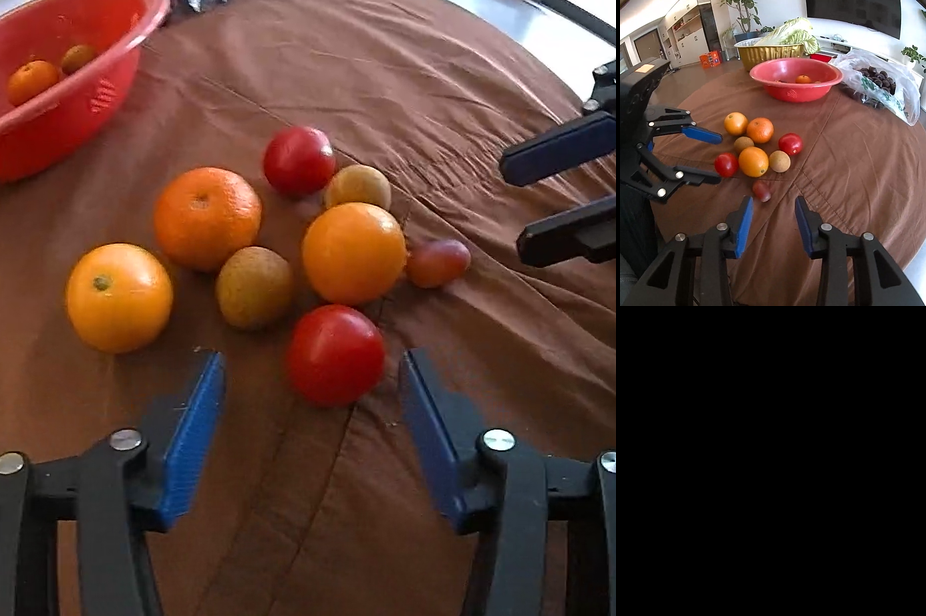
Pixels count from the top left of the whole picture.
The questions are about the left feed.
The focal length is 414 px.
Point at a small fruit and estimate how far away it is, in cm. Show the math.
Pixel: (438, 263)
Edge pixels: (433, 241), (444, 286)
Size in the image = √((444 - 433)² + (286 - 241)²) = 46 px
Real size ≈ 1.7 cm
Depth = focal length × real size / size in the image = 414 × 1.7 / 46 = 15.3 cm
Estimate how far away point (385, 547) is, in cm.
10.3
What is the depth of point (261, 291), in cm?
13.2
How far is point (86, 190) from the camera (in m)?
0.18
